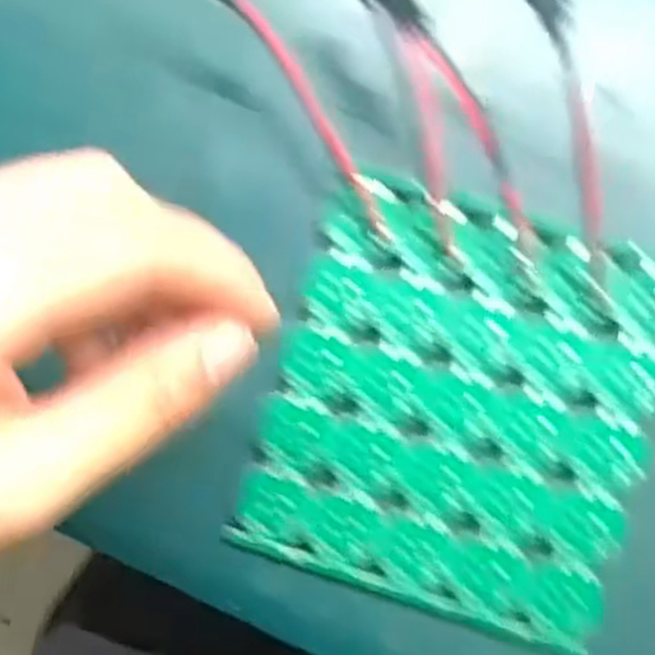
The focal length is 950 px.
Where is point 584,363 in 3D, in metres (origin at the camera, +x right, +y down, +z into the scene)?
(0.074, 0.011, 0.285)

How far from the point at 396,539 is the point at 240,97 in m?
0.14

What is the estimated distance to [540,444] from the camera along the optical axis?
0.29 metres

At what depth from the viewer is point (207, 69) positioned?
301mm

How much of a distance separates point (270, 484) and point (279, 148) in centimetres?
10.3

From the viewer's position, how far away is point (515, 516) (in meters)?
0.28

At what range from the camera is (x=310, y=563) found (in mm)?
282

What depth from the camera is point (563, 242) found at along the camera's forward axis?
28.7 cm

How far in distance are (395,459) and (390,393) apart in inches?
0.77

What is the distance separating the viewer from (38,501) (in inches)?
7.34

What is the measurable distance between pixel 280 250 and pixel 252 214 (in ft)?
0.04

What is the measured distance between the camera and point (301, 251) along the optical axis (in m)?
0.29

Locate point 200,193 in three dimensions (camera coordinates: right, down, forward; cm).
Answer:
(-3.9, -4.1, 28.9)

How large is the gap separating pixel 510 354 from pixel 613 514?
0.05 m

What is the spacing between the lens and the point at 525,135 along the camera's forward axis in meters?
0.30

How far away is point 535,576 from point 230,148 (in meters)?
0.16

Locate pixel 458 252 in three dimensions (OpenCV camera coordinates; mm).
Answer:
(38, -22, 287)

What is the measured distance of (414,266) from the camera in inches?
11.30
